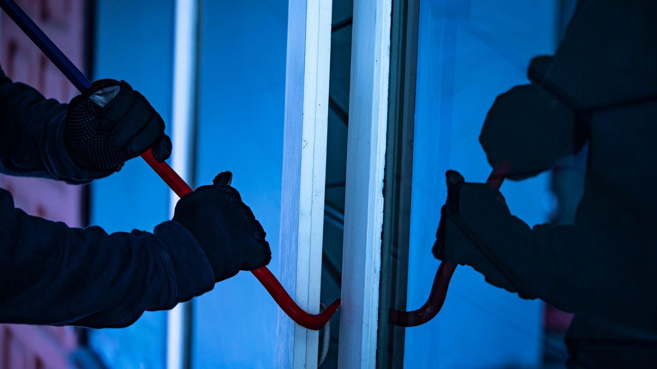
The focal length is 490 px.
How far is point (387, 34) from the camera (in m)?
0.619
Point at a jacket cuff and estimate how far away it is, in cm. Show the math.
Location: (183, 264)
Opposite edges: (174, 221), (188, 299)
Size in pixels = sqrt((188 - 174)^2 + (299 - 221)^2) = 79 px
Physical size ≈ 9.5 cm
Distance = focal length * physical size / size in pixels = 490 * 9.5 / 79 = 58.9 cm
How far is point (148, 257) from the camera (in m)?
0.567
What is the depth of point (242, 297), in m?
0.802
